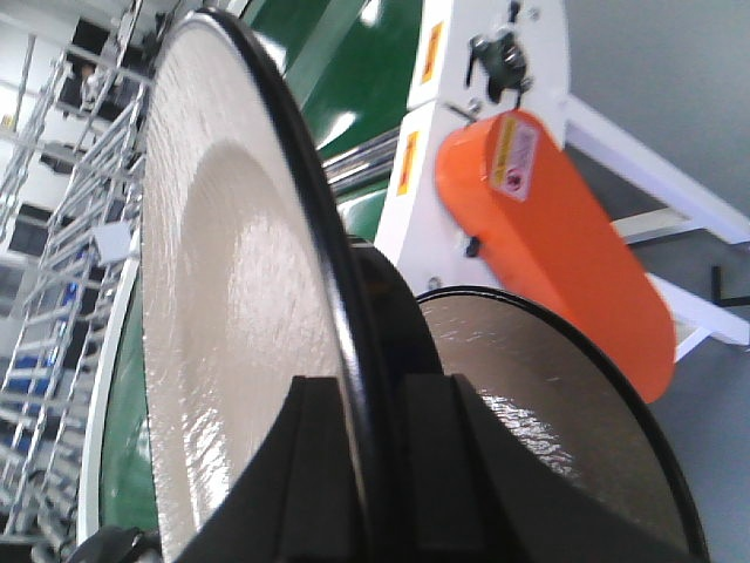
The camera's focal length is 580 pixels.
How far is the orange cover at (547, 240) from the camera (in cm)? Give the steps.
Real size ≈ 35.3 cm
Opposite edges: (466, 126), (658, 397)
Size in pixels = √((658 - 466)² + (397 - 126)²) = 332 px
Depth = focal length · real size / size in pixels = 580 · 35.3 / 332 = 61.7 cm
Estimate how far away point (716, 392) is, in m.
1.20
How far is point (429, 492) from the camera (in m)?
0.08
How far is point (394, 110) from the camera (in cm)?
75.4
